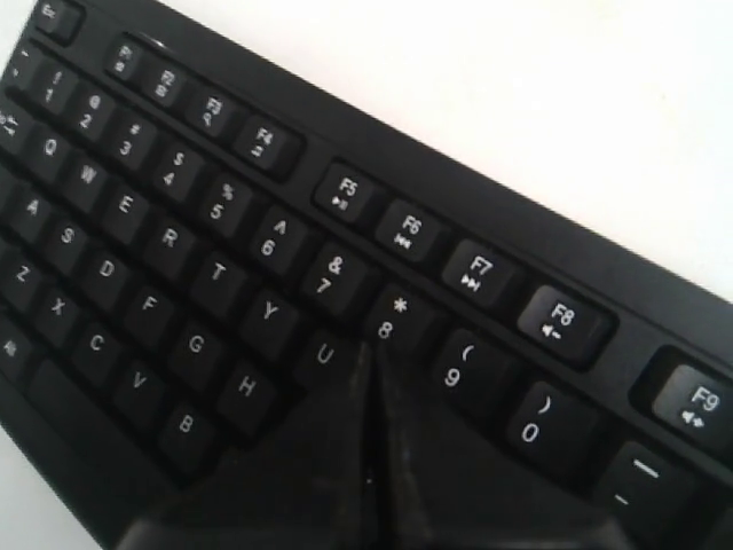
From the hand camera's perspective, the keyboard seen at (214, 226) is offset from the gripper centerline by 1 in up.
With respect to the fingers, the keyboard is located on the left.
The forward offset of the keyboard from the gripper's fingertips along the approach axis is 2 in.
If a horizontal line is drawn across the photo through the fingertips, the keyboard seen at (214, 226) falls above it.
